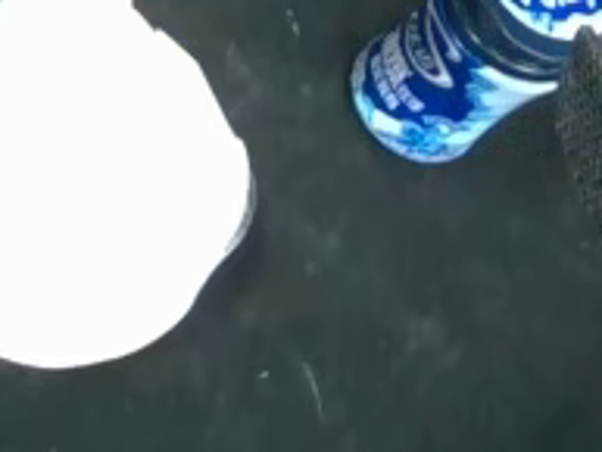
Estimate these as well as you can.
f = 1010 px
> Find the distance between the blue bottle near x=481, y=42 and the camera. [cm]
29.7 centimetres
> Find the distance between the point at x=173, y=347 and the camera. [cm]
29.4 centimetres
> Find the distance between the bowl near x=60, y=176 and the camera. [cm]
27.1 centimetres
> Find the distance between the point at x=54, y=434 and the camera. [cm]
27.1 centimetres
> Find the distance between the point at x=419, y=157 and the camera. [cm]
35.0 centimetres
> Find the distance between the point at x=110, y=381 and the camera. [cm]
28.2 centimetres
